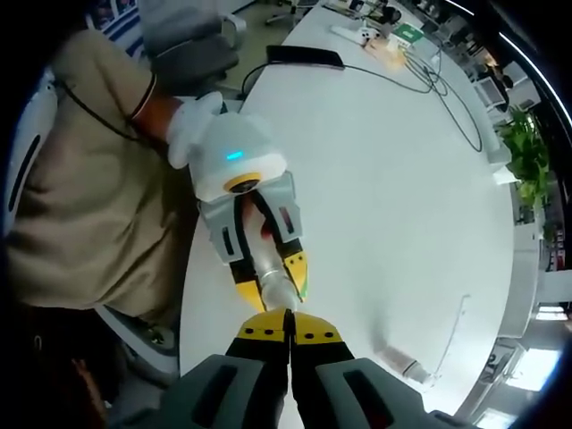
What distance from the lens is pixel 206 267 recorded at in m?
0.218

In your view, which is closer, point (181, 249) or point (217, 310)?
point (217, 310)

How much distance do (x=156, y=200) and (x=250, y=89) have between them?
0.776 ft

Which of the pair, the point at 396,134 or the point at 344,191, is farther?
the point at 396,134

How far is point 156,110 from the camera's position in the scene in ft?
0.712

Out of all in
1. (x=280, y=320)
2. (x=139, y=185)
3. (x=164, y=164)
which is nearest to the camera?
(x=280, y=320)

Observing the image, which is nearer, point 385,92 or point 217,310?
point 217,310

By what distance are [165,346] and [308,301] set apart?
0.290 metres

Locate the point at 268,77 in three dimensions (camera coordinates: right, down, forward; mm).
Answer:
(-44, -258, 269)

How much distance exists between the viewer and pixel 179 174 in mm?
265

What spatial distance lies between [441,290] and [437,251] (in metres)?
0.087

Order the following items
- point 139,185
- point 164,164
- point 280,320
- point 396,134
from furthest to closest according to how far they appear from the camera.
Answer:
1. point 396,134
2. point 164,164
3. point 139,185
4. point 280,320

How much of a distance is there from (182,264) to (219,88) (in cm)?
126.5

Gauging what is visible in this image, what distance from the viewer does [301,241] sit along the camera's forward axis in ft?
0.783

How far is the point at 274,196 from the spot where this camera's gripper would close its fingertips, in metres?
0.095

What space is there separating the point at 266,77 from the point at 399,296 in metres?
0.441

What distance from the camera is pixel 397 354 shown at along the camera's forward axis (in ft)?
0.658

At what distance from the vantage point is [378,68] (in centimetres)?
33.6

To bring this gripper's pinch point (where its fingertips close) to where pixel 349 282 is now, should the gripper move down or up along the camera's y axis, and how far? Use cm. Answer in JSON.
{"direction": "down", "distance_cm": 3.1}

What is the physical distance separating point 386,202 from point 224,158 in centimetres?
25.1

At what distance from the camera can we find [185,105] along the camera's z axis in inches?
3.64

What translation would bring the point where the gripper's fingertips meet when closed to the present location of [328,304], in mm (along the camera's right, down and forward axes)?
(36, 58, 106)

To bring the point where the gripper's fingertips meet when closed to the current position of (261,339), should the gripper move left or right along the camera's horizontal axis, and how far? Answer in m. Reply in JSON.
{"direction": "left", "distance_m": 0.026}

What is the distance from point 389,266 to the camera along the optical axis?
25.7 centimetres

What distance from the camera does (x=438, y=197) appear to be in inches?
11.84

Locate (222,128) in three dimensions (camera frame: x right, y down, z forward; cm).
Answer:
(-4.4, -5.8, 10.4)

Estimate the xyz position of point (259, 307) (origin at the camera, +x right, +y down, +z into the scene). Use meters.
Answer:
(-0.034, 0.089, 0.178)
